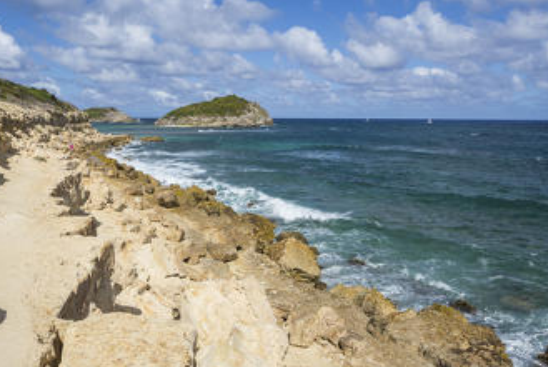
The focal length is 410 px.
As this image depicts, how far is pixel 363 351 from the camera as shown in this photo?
31.4 ft

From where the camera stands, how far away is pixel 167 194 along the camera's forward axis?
2103 cm

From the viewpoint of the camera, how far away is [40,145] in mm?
23828

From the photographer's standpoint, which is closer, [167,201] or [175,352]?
[175,352]

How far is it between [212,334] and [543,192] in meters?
31.9

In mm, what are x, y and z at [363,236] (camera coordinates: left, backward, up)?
(-4247, -20367, -2431)

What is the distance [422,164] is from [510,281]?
105ft

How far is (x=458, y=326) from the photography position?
1169 centimetres

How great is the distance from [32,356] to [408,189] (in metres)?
29.2

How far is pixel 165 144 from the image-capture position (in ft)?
223

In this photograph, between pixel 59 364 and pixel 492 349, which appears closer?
pixel 59 364

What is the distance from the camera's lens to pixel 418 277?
15812mm

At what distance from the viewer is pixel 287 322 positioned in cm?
1025

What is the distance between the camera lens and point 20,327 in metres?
5.86

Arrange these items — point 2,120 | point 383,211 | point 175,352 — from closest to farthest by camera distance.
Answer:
point 175,352 < point 2,120 < point 383,211

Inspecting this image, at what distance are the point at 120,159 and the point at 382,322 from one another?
3888cm

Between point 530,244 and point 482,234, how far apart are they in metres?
1.98

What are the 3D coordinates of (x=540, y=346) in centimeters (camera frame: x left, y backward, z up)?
(-706, -1184, -426)

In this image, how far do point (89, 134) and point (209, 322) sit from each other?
6198cm

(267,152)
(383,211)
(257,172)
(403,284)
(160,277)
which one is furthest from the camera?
(267,152)

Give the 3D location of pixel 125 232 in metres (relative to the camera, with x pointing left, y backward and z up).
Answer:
(4.39, -12.04, -1.40)

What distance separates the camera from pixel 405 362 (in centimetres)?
970

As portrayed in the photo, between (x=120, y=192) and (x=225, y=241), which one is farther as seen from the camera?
(x=120, y=192)
